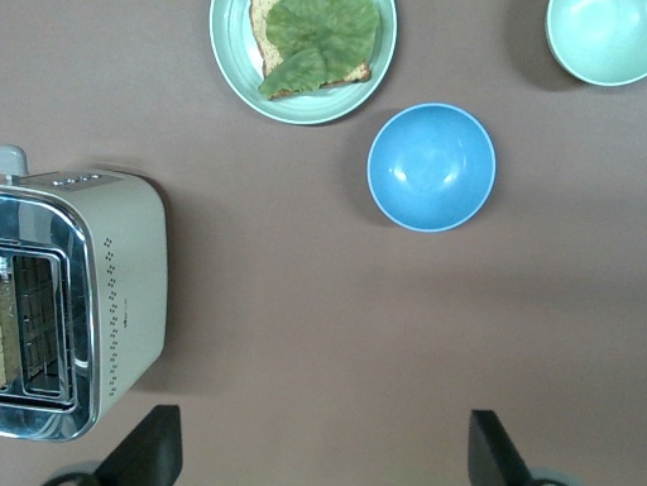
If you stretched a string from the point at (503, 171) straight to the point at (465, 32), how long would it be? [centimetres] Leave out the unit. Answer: 16
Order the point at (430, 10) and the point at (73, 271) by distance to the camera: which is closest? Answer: point at (73, 271)
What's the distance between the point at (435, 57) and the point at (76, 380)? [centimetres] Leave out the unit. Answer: 49
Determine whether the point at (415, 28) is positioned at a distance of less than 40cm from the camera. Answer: No
